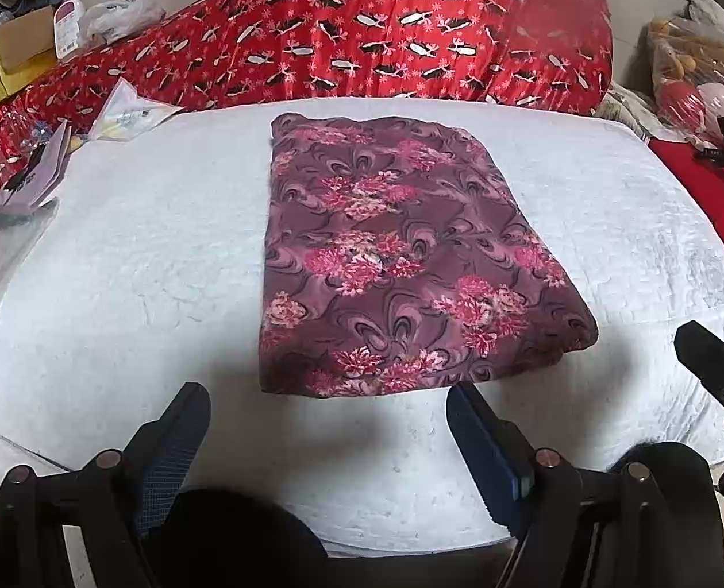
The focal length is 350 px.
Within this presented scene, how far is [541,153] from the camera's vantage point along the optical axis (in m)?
0.420

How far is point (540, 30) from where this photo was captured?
460 mm

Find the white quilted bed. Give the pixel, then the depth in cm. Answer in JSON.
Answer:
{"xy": [127, 271], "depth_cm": 30.0}

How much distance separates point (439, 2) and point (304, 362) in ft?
2.083

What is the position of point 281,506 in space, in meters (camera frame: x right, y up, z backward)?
(-0.049, -0.139, -0.193)

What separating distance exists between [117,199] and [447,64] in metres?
0.600

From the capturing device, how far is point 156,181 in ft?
1.292

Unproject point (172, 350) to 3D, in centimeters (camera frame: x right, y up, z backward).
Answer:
(-15.4, -4.7, -25.4)

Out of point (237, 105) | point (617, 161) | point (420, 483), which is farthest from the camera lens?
point (237, 105)

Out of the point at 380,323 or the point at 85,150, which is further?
the point at 85,150

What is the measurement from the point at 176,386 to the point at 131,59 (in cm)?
64.7

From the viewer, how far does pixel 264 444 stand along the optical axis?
217mm

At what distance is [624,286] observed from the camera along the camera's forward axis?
0.943ft

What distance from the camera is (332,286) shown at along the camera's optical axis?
23.4 centimetres

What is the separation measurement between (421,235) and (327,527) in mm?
217

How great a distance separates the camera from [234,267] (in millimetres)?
300

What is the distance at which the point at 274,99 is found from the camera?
575 mm

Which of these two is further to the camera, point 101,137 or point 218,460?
point 101,137
